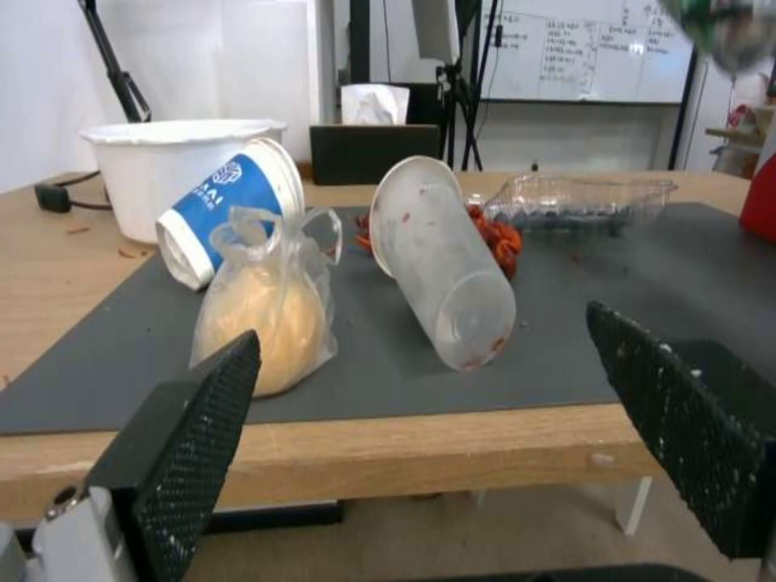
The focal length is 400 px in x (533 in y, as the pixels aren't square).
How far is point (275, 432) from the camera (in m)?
0.216
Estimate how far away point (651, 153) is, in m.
2.944
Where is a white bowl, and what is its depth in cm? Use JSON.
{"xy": [161, 169], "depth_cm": 39.7}
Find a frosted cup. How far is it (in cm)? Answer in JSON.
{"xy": [444, 260], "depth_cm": 25.4}
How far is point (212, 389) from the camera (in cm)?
9.1
